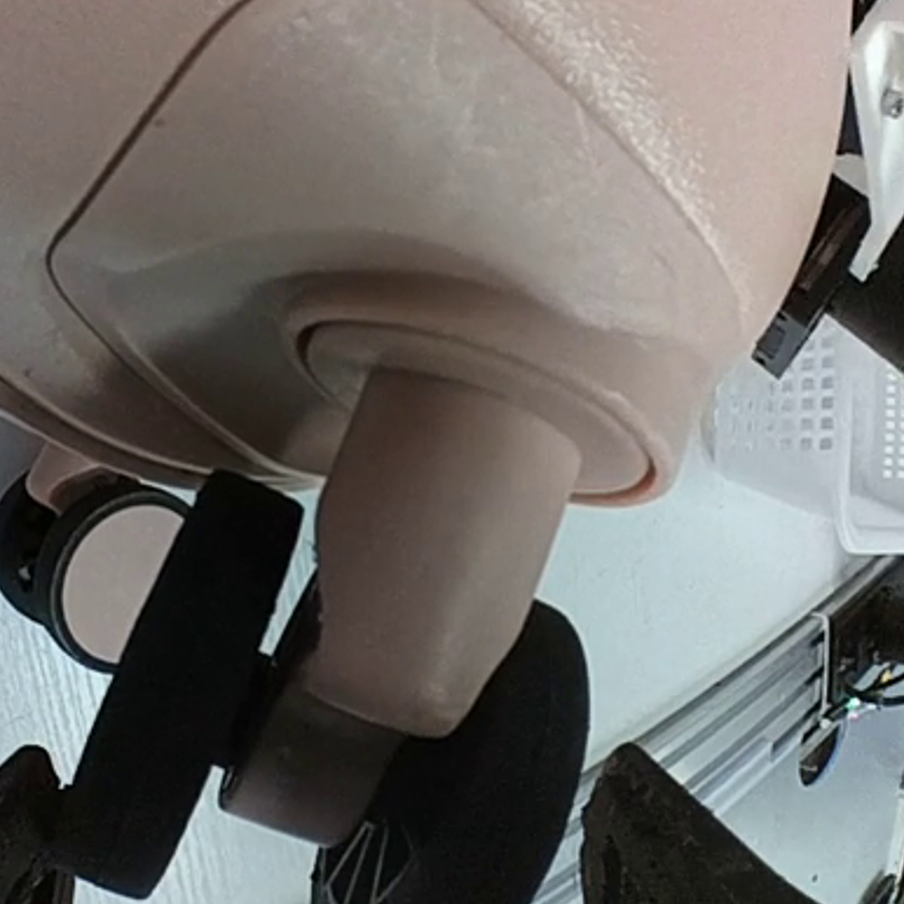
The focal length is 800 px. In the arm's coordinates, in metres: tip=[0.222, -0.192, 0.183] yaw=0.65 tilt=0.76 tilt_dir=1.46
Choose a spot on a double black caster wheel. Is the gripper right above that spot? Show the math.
Double black caster wheel: at (382, 774)
Going straight down, the gripper lands at: (331, 796)
Offset right in the image ≈ 0.003 m
Offset up in the image ≈ 0.005 m
Image right, in the arm's axes = (cos(yaw), sin(yaw)) = (cos(0.65), sin(0.65)) = (0.796, 0.605)
Image up, in the arm's axes = (-sin(yaw), cos(yaw)) = (-0.605, 0.796)
Move = offset right × image right + offset up × image up = 0.003 × (0.796, 0.605) + 0.005 × (-0.605, 0.796) = (-0.001, 0.006) m
New position = tip + move = (0.222, -0.192) + (-0.001, 0.006) = (0.221, -0.186) m
Distance to move = √((-0.001)² + 0.006²) = 0.006 m
Lined up (within 0.02 m)? 0.006 < 0.02, so yes
